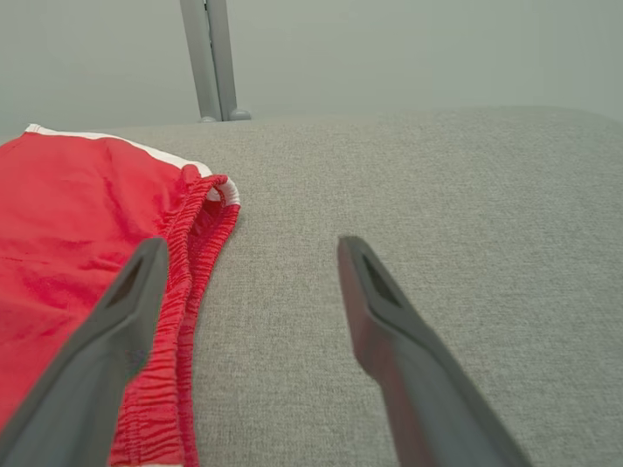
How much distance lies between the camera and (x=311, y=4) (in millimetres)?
652

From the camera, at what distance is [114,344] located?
0.07 m

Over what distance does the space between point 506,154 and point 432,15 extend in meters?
0.43

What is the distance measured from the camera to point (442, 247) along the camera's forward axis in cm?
26.5

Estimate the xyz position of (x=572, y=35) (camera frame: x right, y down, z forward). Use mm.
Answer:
(407, -312, 726)

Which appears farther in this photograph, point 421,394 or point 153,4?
point 153,4

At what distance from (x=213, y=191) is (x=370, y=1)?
535mm

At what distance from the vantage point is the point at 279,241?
0.872ft

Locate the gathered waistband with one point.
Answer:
(194, 278)

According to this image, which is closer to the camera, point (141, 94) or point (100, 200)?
point (100, 200)

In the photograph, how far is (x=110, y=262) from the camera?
0.709ft

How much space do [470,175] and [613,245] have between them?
0.309 feet

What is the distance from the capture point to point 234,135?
15.52 inches

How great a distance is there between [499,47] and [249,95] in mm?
407

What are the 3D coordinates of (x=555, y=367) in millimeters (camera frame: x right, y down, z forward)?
(105, 59, 209)

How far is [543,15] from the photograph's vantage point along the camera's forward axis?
70.2 centimetres

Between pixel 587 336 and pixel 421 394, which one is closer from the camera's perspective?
pixel 421 394

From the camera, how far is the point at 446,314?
0.747ft
